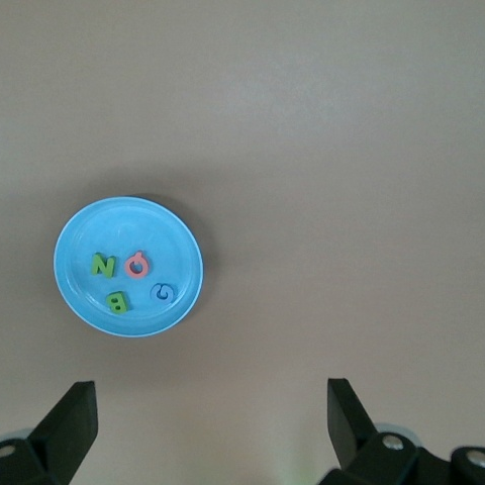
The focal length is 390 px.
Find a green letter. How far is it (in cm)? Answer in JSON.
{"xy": [99, 265], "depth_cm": 53.3}
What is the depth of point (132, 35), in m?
0.470
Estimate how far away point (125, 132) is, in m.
0.500
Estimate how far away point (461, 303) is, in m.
0.573
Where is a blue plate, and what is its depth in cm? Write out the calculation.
Position in the image: (128, 268)
Endpoints: (55, 267), (202, 267)
Size in the image = 202 - 55 = 147 px
Physical size ~ 19.7 cm
Depth = focal length * physical size / size in the image = 390 * 19.7 / 147 = 52.3 cm
